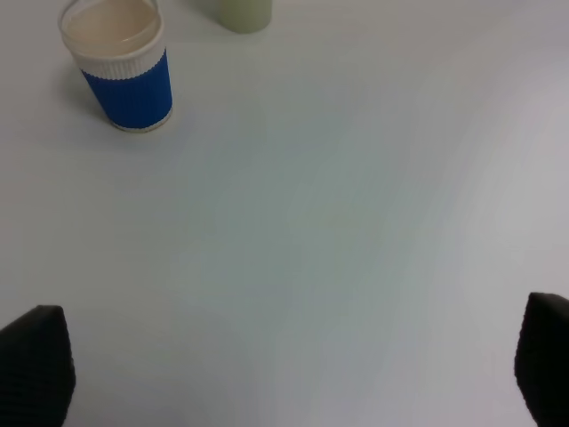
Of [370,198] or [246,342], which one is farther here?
[370,198]

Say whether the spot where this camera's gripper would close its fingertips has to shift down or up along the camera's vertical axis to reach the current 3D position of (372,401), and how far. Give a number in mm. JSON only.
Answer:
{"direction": "down", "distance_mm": 81}

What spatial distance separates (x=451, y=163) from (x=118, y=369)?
0.970 ft

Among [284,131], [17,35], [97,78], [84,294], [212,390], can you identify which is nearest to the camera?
[212,390]

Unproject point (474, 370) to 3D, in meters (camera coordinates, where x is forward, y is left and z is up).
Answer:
(0.336, -0.119, -0.095)

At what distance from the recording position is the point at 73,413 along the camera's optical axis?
324 millimetres

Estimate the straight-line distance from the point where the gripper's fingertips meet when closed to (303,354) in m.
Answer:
0.23

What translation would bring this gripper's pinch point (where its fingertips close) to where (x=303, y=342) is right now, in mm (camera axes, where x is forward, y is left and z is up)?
(228, -9, -51)

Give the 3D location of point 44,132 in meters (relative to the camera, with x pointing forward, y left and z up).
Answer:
(0.468, 0.206, 0.073)

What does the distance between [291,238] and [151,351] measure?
12.6 cm

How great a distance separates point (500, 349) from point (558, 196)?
0.475 ft

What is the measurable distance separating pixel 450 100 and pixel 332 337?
0.843 ft

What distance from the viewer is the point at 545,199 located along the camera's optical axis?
0.41 metres

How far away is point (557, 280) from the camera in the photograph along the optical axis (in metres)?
0.37

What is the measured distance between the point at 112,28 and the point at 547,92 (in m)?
0.38

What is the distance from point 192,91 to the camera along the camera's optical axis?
49.8 cm

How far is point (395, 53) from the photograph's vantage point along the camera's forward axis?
527 millimetres

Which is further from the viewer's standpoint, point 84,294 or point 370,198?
point 370,198

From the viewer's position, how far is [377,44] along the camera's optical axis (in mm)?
536

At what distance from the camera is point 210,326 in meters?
0.36

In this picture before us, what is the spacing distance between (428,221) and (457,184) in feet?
0.15

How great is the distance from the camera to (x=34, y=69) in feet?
1.70

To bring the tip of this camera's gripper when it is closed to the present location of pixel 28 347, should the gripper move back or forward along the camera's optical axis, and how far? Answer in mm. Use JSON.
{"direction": "back", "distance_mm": 22}

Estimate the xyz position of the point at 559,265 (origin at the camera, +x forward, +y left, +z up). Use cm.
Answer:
(38.0, -19.5, -3.4)

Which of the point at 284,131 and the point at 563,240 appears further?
the point at 284,131

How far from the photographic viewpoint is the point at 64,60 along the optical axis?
528mm

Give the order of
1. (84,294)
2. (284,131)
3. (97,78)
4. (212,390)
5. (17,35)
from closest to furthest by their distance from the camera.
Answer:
(212,390)
(84,294)
(97,78)
(284,131)
(17,35)
